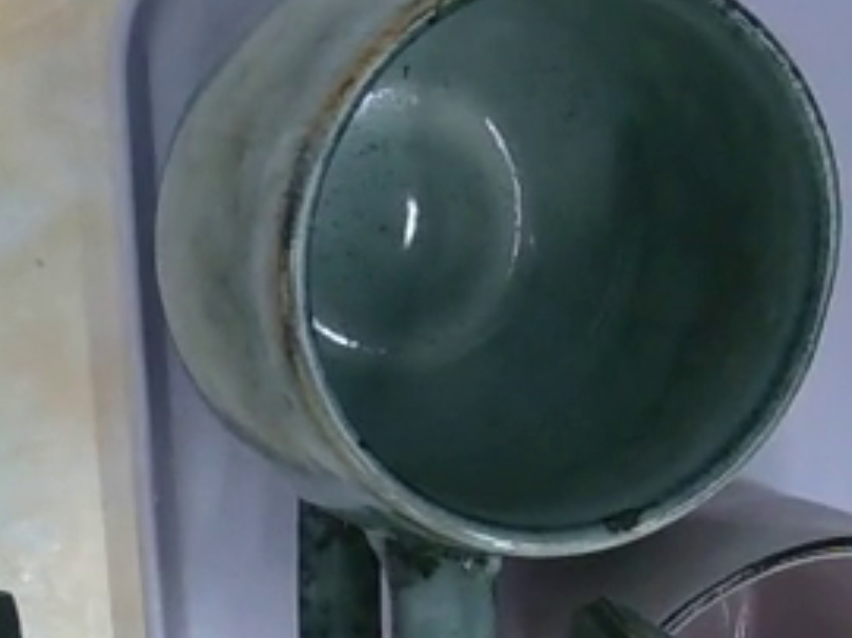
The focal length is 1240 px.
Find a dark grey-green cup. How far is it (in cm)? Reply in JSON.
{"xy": [500, 225], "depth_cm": 23.9}
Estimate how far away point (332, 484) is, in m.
0.174
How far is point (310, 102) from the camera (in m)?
0.150
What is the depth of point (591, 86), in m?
0.199
